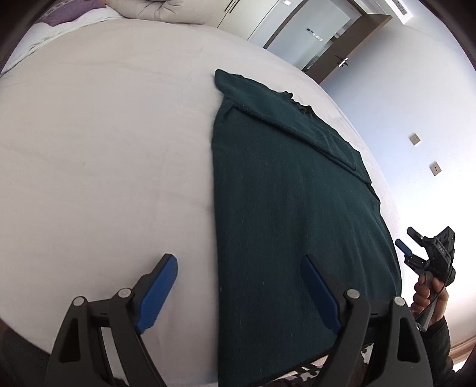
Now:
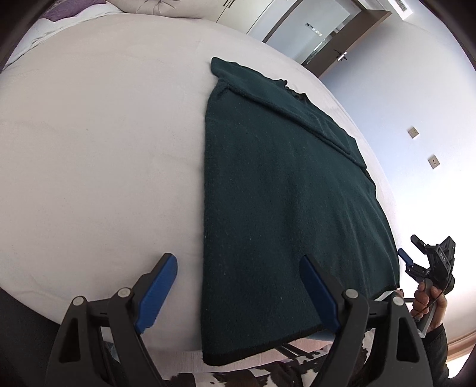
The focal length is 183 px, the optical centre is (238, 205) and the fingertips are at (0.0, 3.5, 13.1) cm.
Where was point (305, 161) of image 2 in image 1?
[314, 187]
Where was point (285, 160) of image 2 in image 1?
[295, 189]
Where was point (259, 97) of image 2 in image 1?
[266, 115]
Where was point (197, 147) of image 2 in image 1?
[204, 183]
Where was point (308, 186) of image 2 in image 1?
[317, 214]
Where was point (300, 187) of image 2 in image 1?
[309, 219]
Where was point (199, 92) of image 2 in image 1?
[204, 112]
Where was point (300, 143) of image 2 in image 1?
[308, 165]
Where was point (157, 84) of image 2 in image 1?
[159, 102]
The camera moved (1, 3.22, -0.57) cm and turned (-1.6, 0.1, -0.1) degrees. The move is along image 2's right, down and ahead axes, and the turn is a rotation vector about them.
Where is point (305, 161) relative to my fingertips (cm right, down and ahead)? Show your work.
In image 1: (314, 187)
Lens distortion: too large to triangulate
Depth by eye ≈ 25.9 cm
Right of the camera ≈ 10.2 cm
Down from the camera ≈ -6.7 cm
From the fingertips = (right, down, depth) − fingertips = (10.2, -6.7, 25.9) − (0.0, 3.5, 13.1) = (10.2, -10.2, 12.8) cm
Between the fingers? no
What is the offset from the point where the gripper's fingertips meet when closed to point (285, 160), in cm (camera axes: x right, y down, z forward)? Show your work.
In image 1: (295, 189)
Lens distortion: small
Corrected for the turn = (295, 189) rotated by (1.6, -0.1, 0.1) degrees = (295, 184)
Parallax in y = 184 − 160 = 24 px
Pixels from centre = 184 − 205 = -21 px
Depth = (focal length × move down − pixels from centre × move ahead) ÷ parallax = (183 × 3.22 − (-21) × (-0.57)) ÷ 24 = (589.26 − 11.97) ÷ 24 = 577.29 ÷ 24 = 24.1 cm
Right of the camera ≈ 6.5 cm
Down from the camera ≈ -6.2 cm
From the fingertips = (right, down, depth) − fingertips = (6.5, -6.2, 24.1) − (0.0, 3.5, 13.1) = (6.5, -9.7, 11.0) cm
Between the fingers? no
